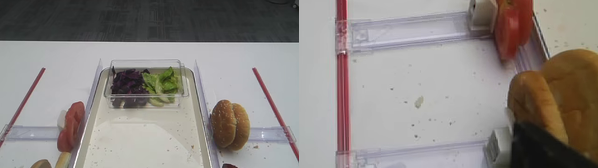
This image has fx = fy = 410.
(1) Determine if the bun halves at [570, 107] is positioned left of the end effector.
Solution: no
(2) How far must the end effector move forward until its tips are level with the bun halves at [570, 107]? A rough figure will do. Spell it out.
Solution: six inches
